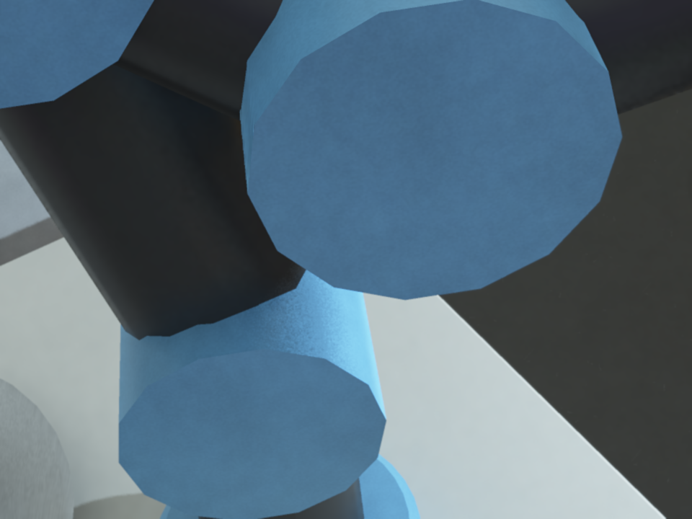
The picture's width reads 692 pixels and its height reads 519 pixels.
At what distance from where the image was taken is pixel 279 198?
240 millimetres

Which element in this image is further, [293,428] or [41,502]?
[41,502]

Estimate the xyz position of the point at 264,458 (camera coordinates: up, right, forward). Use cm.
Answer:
(-5.6, -2.3, 34.1)

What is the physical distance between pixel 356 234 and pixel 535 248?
4.0cm

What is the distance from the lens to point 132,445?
33.0 centimetres

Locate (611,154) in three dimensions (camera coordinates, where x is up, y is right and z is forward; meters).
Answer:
(0.021, 0.054, 0.243)

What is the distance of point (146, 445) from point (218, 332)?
0.135 ft

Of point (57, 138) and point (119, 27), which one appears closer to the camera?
point (119, 27)

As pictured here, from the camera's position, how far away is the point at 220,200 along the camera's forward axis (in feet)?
0.980

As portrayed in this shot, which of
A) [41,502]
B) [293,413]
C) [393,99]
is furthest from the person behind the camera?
[41,502]

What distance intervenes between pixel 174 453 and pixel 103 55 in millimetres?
131

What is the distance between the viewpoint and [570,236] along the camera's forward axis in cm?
183.4

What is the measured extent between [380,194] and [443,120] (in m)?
0.021

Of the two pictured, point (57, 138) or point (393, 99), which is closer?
point (393, 99)

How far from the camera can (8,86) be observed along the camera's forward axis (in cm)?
24.7

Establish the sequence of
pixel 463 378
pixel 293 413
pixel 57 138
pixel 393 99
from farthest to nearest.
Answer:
pixel 463 378, pixel 293 413, pixel 57 138, pixel 393 99

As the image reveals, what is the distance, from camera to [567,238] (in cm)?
183.1

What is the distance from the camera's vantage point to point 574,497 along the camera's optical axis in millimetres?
478

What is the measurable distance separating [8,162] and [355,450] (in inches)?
15.00

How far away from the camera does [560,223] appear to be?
10.00 inches

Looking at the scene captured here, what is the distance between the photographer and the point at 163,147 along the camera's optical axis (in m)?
0.281

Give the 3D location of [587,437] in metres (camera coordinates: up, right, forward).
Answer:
(-0.231, 0.313, 1.559)

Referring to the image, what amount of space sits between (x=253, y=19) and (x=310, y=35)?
21mm
